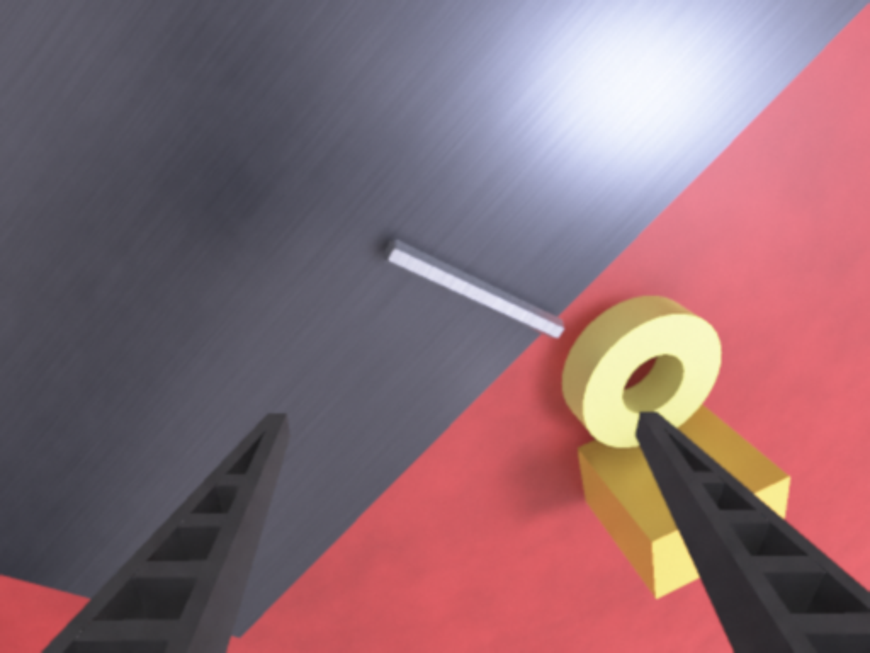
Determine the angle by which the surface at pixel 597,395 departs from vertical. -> about 90 degrees
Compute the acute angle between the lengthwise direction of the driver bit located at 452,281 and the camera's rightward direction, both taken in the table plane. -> about 31 degrees
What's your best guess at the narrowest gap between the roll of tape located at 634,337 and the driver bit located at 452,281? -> about 1.8 cm
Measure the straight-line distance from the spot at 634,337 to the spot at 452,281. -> about 8.4 cm
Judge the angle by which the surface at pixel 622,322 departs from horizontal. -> about 90 degrees
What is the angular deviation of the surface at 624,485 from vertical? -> about 0 degrees
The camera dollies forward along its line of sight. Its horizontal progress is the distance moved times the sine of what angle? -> about 33 degrees
